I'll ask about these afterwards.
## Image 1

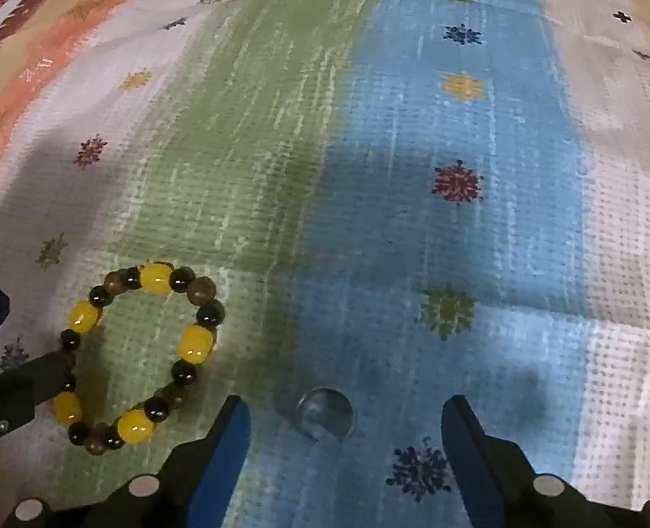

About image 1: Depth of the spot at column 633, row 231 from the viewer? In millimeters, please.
152
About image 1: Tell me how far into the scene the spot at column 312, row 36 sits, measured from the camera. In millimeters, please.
222
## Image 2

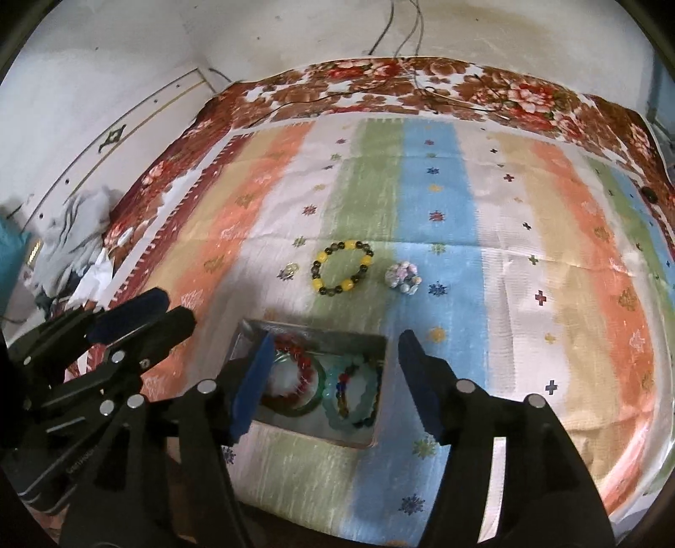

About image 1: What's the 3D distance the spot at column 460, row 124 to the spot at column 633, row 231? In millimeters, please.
97
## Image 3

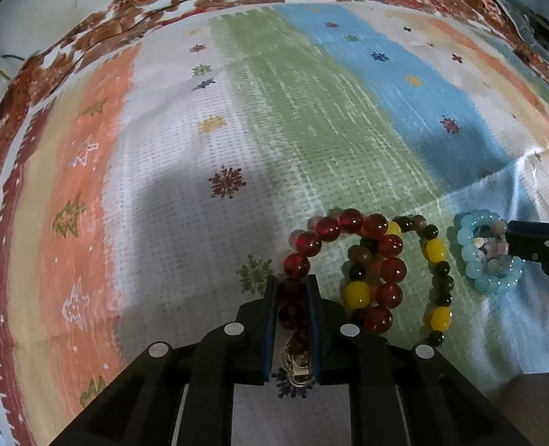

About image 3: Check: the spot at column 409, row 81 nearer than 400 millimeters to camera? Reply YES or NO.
YES
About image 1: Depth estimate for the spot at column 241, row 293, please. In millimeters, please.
159
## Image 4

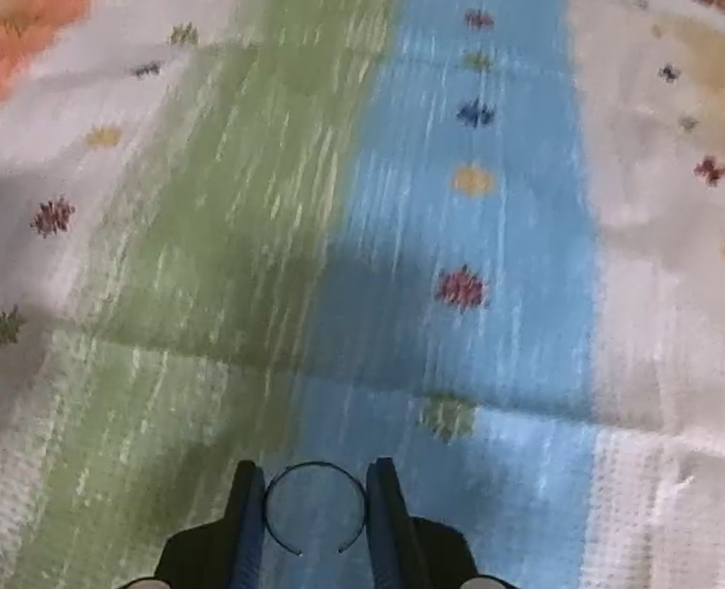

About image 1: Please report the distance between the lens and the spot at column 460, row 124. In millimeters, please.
183
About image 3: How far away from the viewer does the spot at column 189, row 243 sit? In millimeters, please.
134
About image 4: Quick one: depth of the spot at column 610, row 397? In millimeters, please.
227
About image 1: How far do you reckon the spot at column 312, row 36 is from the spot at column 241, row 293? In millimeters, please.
162
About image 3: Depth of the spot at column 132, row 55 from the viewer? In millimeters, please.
259
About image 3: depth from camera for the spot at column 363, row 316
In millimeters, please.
107
